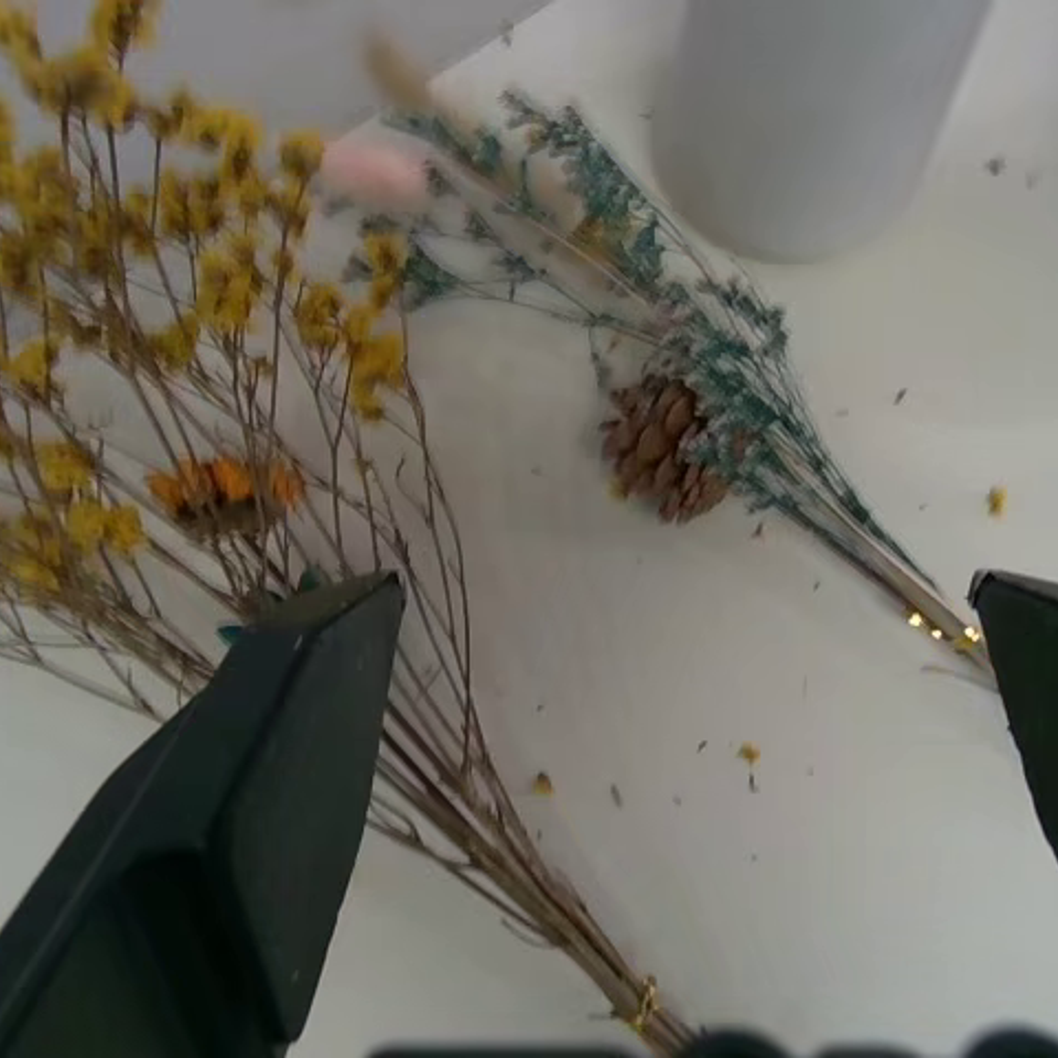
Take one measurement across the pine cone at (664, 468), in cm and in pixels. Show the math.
Real size ~ 4.0 cm
Endpoints: (637, 384), (682, 520)
Size in the image = sqrt((682 - 637)**2 + (520 - 384)**2) = 143 px
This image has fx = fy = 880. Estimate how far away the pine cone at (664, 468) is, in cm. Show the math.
Depth = focal length * real size / size in the image = 880 * 4.0 / 143 = 24.6 cm
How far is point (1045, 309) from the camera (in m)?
0.271
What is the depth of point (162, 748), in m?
0.067
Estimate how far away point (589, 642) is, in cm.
24.0
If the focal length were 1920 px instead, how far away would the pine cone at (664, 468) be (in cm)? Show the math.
Depth = focal length * real size / size in the image = 1920 * 4.0 / 143 = 53.7 cm
